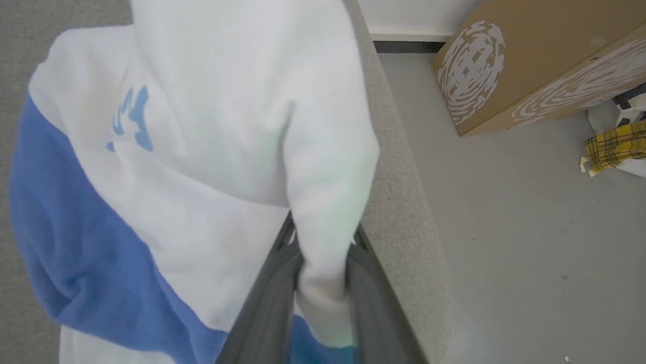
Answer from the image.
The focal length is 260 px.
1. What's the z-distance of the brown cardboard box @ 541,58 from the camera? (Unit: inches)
roughly 19.8 inches
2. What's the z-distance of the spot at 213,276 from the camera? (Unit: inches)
roughly 4.1 inches
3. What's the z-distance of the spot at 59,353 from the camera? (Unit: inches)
roughly 4.5 inches
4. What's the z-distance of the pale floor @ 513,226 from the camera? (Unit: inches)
roughly 28.4 inches
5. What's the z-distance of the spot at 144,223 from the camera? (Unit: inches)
roughly 4.3 inches
